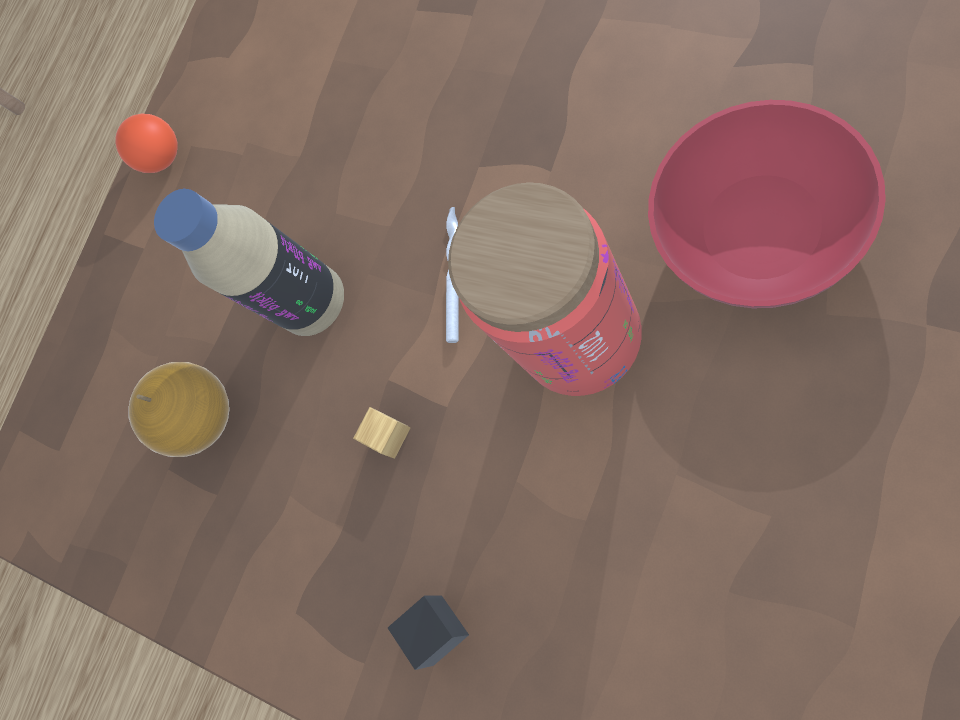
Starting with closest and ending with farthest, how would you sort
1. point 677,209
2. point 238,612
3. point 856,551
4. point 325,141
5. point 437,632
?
point 856,551, point 437,632, point 677,209, point 238,612, point 325,141

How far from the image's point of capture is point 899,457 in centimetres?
41.3

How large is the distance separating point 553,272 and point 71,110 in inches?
61.11

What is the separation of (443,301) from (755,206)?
195 millimetres

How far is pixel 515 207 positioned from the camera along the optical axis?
364 millimetres

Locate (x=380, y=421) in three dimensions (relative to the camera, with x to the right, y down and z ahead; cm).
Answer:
(-5.9, 3.7, 48.7)

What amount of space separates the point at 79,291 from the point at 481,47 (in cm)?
35.1

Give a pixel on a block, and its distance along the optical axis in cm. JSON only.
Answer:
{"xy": [381, 433], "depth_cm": 48.4}

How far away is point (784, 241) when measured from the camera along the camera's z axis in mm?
455

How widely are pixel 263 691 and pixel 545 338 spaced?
29.0 cm

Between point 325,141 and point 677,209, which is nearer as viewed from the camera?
point 677,209

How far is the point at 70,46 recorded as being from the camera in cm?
163.6

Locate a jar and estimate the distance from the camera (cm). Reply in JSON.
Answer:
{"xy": [546, 288], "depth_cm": 34.9}

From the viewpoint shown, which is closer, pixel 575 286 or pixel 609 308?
pixel 575 286

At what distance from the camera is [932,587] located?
15.49 inches

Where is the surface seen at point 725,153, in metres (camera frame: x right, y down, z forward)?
(0.141, -0.118, 0.468)

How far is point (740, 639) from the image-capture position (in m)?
0.414

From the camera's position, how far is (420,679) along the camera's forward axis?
18.14 inches

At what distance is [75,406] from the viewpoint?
592mm
